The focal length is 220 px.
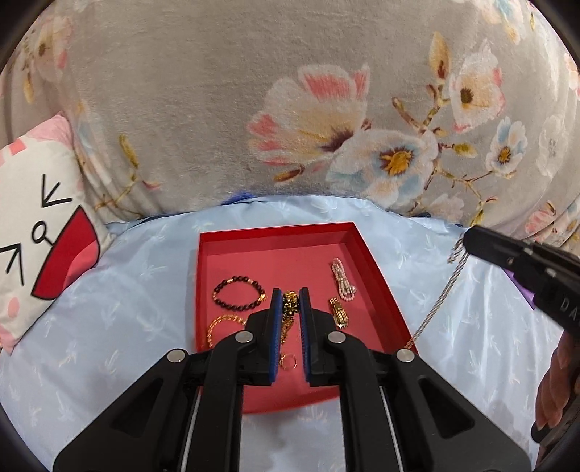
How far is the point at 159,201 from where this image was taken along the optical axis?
0.381 metres

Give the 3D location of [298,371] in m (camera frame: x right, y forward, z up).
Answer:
(0.010, 0.229, -0.161)

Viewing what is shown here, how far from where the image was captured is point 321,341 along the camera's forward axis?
7.8 cm

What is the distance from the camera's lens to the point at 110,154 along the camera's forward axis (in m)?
0.292

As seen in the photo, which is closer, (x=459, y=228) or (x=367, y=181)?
(x=367, y=181)

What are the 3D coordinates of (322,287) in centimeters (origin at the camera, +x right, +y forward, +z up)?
(4.8, 32.0, -7.6)

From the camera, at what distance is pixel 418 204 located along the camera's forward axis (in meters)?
0.450

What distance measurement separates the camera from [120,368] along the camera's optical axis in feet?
0.607

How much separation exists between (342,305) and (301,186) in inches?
8.74

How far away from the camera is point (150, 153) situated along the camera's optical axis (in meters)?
0.306

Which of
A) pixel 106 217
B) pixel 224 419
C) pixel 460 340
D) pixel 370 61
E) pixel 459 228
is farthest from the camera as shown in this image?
pixel 459 228

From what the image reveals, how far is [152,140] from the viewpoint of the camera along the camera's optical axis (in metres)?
0.290

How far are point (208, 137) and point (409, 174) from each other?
371 mm

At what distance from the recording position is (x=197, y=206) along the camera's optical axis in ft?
1.346

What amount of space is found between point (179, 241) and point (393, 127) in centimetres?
40.9

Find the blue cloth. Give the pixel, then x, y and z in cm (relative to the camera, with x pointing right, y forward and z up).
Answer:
(108,327), at (-26.4, 22.3, -13.3)

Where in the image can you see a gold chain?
(288, 312)

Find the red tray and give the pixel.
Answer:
(376,276)

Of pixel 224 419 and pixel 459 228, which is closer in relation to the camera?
pixel 224 419

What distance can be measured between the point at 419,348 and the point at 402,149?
1.070ft
